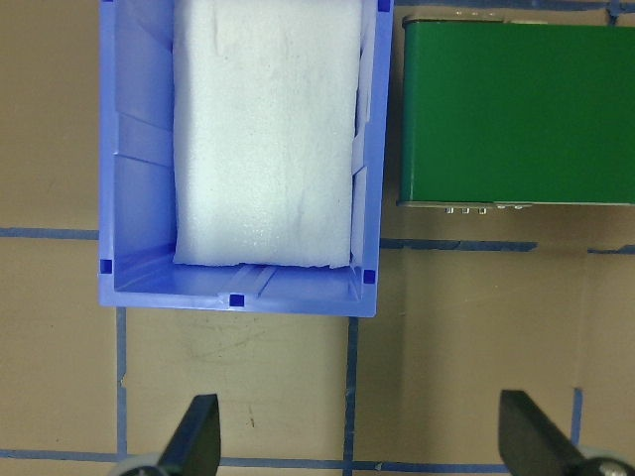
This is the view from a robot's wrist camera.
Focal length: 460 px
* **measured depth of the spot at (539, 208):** 18 inches.
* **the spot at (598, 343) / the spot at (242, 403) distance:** 15 inches.
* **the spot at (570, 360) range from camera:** 19 inches.
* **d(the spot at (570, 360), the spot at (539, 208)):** 6 inches.
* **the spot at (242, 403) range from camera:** 19 inches.
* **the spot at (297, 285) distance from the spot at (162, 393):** 8 inches.
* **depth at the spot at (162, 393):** 19 inches.
